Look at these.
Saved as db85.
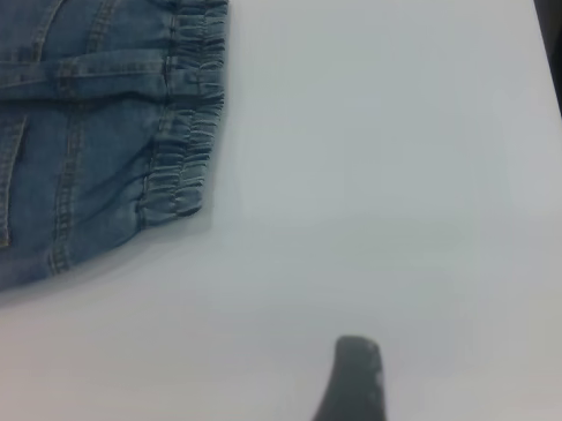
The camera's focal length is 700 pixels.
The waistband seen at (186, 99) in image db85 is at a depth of 51.4 cm.
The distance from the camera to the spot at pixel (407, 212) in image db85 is 46.4 cm.
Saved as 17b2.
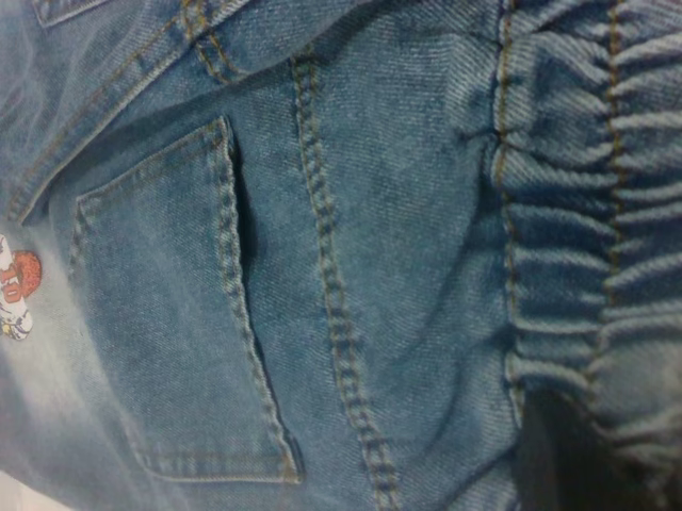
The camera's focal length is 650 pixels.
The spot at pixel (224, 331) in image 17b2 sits 21.5 cm from the camera.
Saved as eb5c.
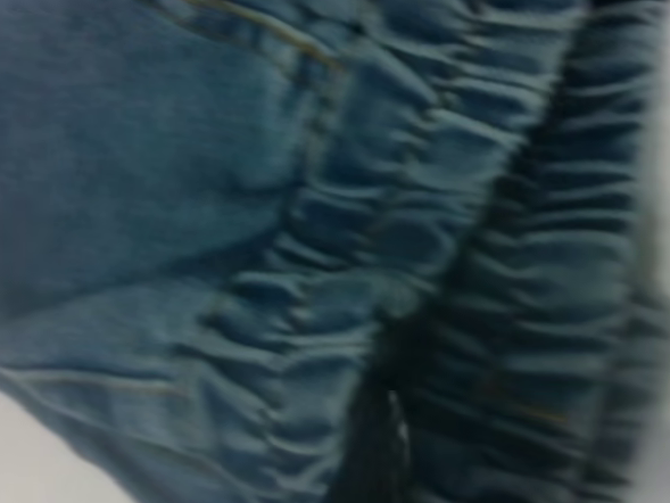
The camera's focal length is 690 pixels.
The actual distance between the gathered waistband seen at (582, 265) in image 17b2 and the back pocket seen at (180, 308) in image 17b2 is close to 15.1 cm.
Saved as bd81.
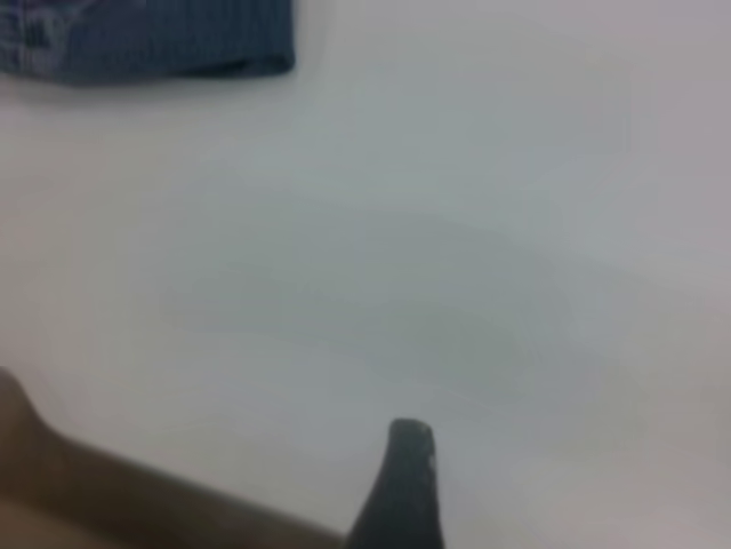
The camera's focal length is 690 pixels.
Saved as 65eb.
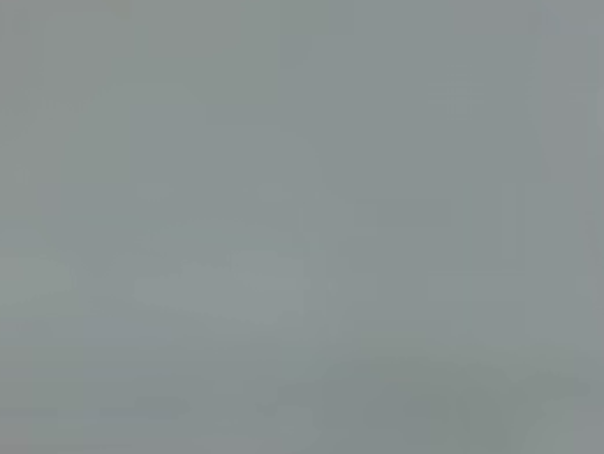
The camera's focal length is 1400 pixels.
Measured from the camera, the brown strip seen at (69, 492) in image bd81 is 37.6 cm away.
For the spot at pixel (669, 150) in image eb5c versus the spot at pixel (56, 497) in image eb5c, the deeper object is the spot at pixel (56, 497) in image eb5c.
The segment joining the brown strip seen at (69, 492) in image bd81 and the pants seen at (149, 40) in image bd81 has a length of 30.5 cm.
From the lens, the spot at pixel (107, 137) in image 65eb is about 51.7 cm away.
